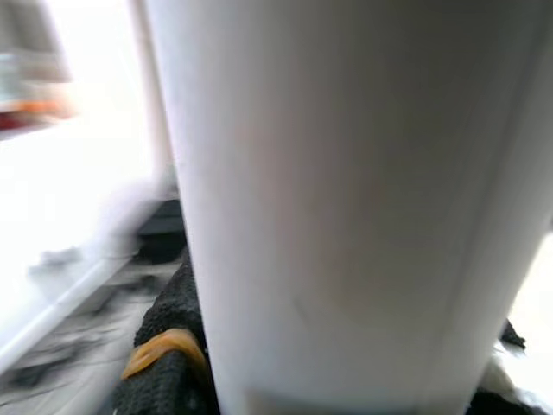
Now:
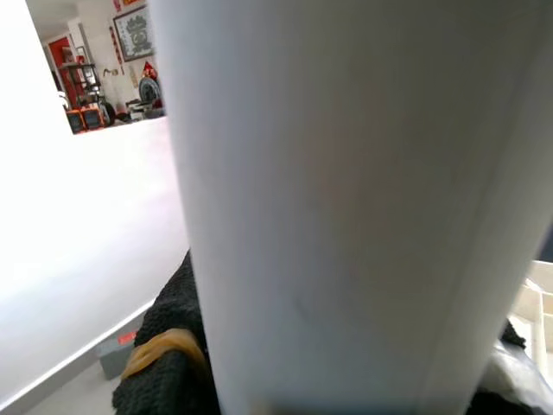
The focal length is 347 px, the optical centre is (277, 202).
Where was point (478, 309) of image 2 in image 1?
on the gripper
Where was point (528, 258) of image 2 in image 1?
on the gripper
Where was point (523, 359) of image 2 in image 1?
on the gripper
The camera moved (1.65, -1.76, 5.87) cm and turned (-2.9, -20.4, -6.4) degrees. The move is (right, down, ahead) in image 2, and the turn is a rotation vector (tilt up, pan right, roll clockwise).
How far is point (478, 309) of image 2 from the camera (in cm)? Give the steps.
Same point in image 1: it moves with the camera, so can't triangulate
Estimated depth ≈ 5.5 cm
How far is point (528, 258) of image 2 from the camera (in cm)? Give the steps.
Same point in image 1: it moves with the camera, so can't triangulate
Estimated depth ≈ 5.6 cm
